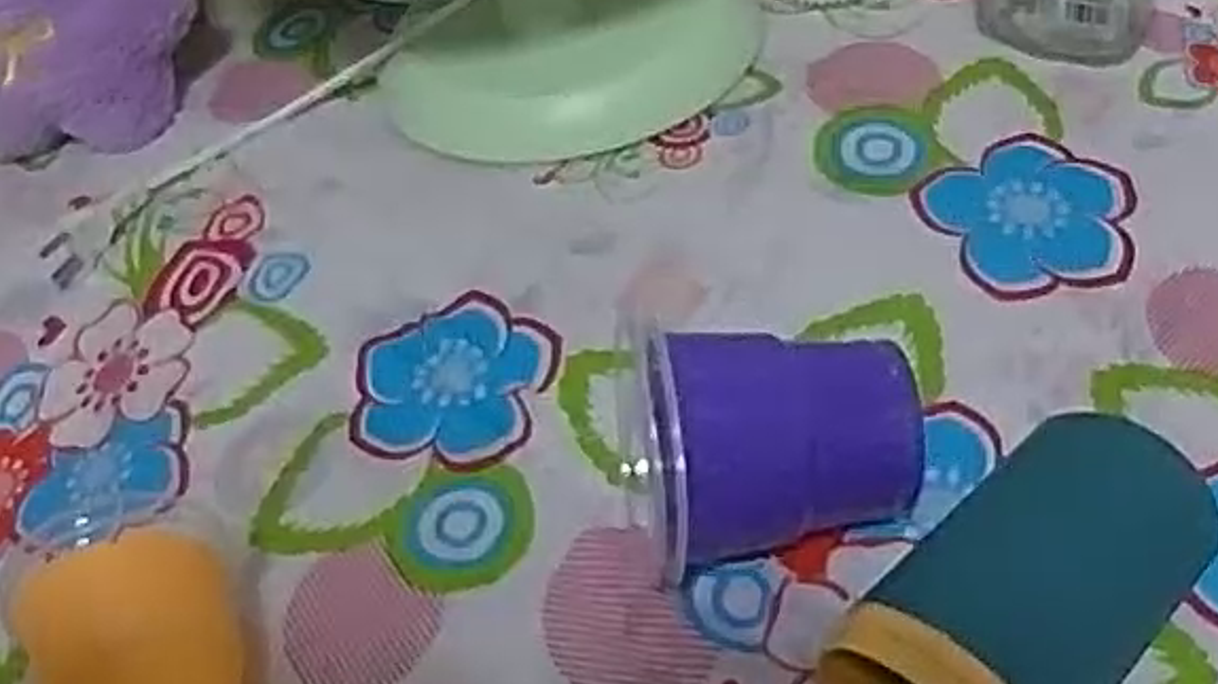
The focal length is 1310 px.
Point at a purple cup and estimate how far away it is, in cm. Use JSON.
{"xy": [757, 441], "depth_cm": 35.1}
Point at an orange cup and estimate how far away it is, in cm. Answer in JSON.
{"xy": [134, 642], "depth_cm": 32.9}
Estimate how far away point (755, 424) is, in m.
0.351
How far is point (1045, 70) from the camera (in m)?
0.536
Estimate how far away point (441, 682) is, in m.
0.380
